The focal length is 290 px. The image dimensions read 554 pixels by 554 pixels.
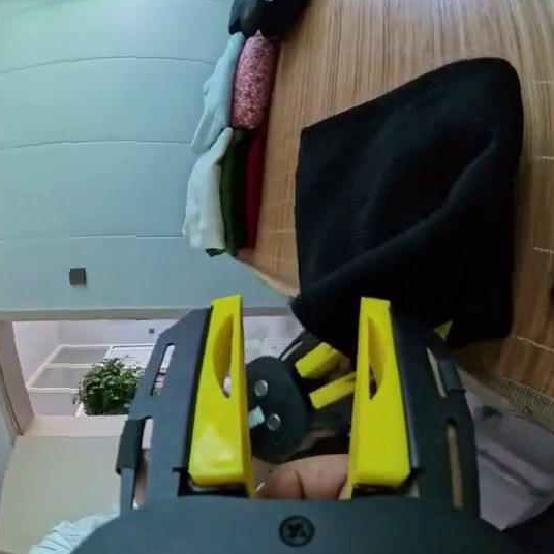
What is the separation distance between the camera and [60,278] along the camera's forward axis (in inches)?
75.45

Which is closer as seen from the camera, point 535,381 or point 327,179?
point 535,381

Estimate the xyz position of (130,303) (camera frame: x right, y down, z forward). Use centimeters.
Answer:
(-114.0, 17.7, 210.8)

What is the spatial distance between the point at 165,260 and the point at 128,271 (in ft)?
0.982

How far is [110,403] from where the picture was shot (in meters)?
2.844

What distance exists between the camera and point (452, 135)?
0.640 ft

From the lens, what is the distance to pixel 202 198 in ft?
3.603

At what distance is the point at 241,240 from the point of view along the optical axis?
1108 millimetres

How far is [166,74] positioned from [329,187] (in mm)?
2325

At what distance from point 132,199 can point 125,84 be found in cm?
93.9

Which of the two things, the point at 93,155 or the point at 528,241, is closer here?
the point at 528,241

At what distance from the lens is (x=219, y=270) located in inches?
89.47

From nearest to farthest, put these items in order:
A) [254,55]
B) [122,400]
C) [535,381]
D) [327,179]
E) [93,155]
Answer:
[535,381] → [327,179] → [254,55] → [93,155] → [122,400]

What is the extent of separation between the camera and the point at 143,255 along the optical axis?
2.089m

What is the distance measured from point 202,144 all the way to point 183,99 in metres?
1.173

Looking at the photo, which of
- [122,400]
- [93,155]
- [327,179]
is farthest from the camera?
[122,400]

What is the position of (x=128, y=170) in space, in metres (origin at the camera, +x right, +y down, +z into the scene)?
(-1.107, -0.813, 1.971)

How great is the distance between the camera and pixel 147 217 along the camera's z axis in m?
2.059

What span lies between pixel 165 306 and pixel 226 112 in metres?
1.601

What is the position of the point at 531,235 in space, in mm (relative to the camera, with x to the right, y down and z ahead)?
(212, -43, 185)

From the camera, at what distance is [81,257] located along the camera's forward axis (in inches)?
76.82

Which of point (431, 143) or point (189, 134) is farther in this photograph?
point (189, 134)

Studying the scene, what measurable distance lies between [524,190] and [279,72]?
1034 mm
